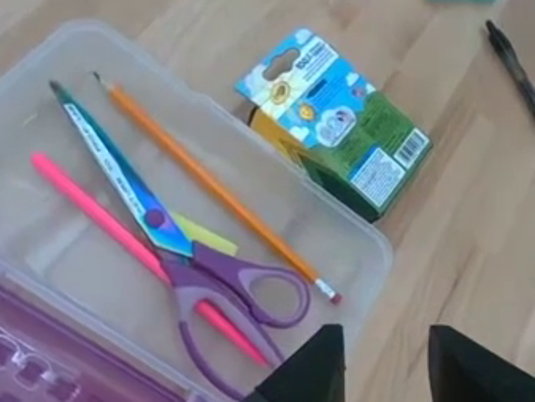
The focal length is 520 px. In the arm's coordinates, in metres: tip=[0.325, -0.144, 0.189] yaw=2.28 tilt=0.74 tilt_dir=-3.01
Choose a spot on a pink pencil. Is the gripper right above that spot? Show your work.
Pink pencil: at (102, 216)
Spot straight below the gripper: (208, 377)
Gap right in the picture ≈ -0.059 m
Gap up in the picture ≈ 0.081 m
Picture right, in the arm's axes = (cos(yaw), sin(yaw)) = (cos(2.28), sin(2.28)) = (-0.651, 0.759)
Picture up, in the arm's axes = (-sin(yaw), cos(yaw)) = (-0.759, -0.651)
Move = gap right × picture right + gap up × picture up = -0.059 × (-0.651, 0.759) + 0.081 × (-0.759, -0.651) = (-0.023, -0.098) m
Goal = tip + move = (0.325, -0.144) + (-0.023, -0.098) = (0.302, -0.242) m
Distance to move = √((-0.023)² + (-0.098)²) = 0.101 m
Lined up (within 0.02 m)? 0.101 ≥ 0.02, so no
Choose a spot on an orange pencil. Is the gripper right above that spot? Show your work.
Orange pencil: at (211, 185)
Spot straight below the gripper: (208, 377)
Gap right in the picture ≈ -0.004 m
Gap up in the picture ≈ 0.107 m
Picture right, in the arm's axes = (cos(yaw), sin(yaw)) = (cos(2.28), sin(2.28)) = (-0.651, 0.759)
Picture up, in the arm's axes = (-sin(yaw), cos(yaw)) = (-0.759, -0.651)
Move = gap right × picture right + gap up × picture up = -0.004 × (-0.651, 0.759) + 0.107 × (-0.759, -0.651) = (-0.079, -0.073) m
Goal = tip + move = (0.325, -0.144) + (-0.079, -0.073) = (0.246, -0.217) m
Distance to move = √((-0.079)² + (-0.073)²) = 0.108 m
Lined up (within 0.02 m)? 0.108 ≥ 0.02, so no
